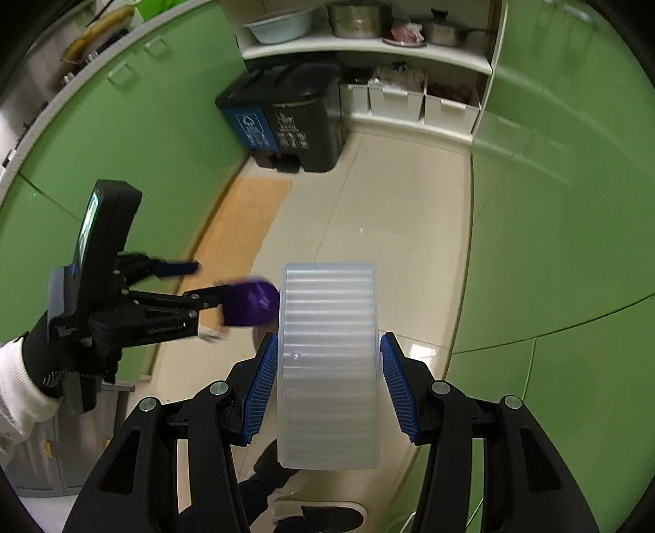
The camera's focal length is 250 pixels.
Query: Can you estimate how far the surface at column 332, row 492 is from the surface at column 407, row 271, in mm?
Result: 701 mm.
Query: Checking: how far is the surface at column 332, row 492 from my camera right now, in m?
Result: 0.528 m.
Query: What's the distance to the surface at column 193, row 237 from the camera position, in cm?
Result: 84.1 cm.
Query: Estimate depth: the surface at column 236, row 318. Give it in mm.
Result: 223 mm.
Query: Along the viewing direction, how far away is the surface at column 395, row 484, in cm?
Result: 51.2 cm.
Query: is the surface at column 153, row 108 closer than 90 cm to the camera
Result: Yes.
